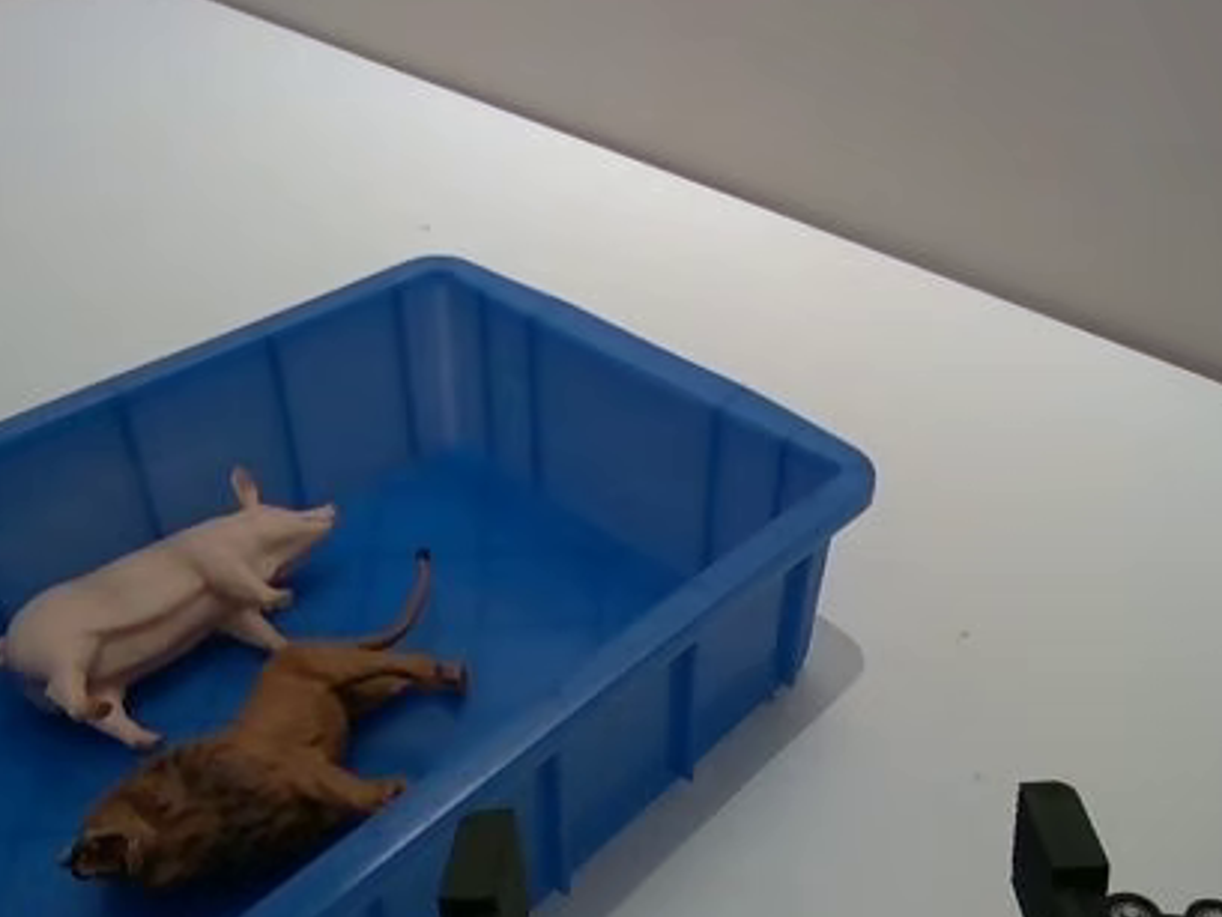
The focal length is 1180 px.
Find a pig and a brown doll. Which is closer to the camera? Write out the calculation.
Pig: pixel (153, 607), depth ~ 30.9 cm
Brown doll: pixel (249, 769), depth ~ 26.7 cm
Compare the depths: 26.7 < 30.9
Answer: brown doll
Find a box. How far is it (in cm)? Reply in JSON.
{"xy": [685, 634], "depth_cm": 26.3}
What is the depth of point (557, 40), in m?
0.65
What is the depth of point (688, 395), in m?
0.34
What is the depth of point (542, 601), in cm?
36.2
